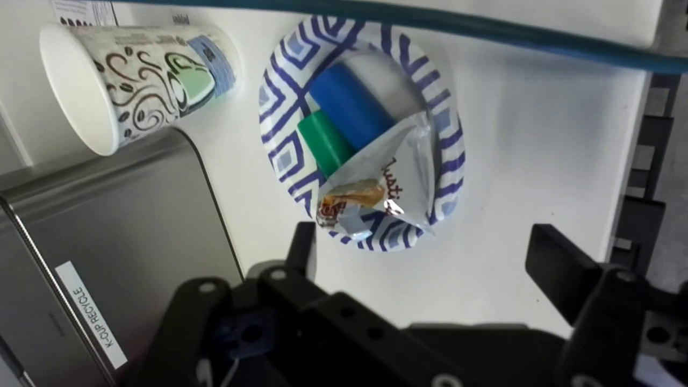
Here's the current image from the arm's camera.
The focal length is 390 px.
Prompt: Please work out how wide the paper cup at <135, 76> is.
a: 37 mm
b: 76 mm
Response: b

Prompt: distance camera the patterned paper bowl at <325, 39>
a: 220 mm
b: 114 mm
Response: a

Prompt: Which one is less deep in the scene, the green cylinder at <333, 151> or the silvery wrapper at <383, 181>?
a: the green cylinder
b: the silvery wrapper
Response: b

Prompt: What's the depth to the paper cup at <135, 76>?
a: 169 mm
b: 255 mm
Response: b

